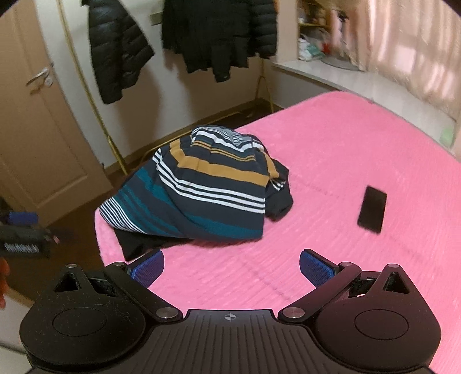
camera proximity the striped garment at pixel <212, 185> vs the pink cover - the striped garment
length estimate for the striped garment at pixel <212, 185> - 43.5 cm
the pink cover at pixel <338, 143> distance from the dark garment at pixel <216, 34> - 74.9 cm
